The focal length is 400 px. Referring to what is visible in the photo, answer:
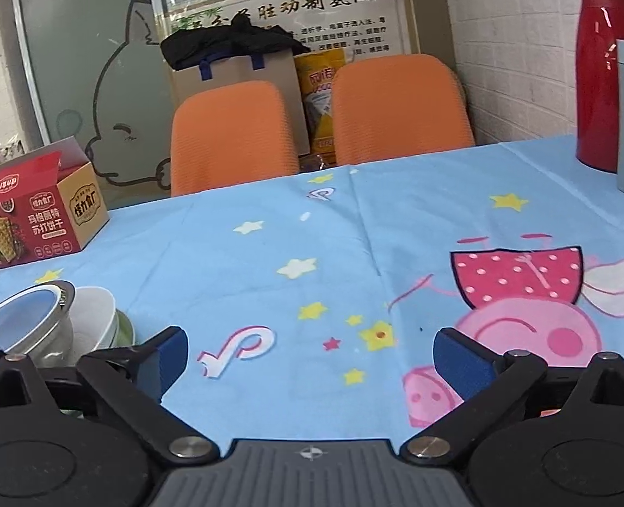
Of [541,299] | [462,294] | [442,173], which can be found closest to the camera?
[541,299]

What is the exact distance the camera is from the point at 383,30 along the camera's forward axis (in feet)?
4.215

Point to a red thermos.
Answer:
(613, 66)

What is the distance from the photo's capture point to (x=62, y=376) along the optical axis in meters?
0.076

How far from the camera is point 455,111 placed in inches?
38.30

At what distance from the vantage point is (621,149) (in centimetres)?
36.7

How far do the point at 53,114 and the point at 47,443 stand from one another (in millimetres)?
1927

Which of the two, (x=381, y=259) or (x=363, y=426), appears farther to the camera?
(x=381, y=259)

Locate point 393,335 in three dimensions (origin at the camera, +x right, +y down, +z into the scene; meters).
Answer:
(0.056, 0.057, 0.273)

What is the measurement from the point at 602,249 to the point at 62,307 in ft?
1.448

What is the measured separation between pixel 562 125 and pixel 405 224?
1.884 feet

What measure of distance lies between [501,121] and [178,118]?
91.7cm

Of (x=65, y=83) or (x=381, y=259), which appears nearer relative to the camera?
(x=381, y=259)

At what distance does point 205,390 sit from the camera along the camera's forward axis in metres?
0.257

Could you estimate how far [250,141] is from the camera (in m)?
1.004

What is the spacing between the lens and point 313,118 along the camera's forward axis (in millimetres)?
1315

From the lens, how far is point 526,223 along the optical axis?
367mm

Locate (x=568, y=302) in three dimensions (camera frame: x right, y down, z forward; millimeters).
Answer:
(189, 38, 256)
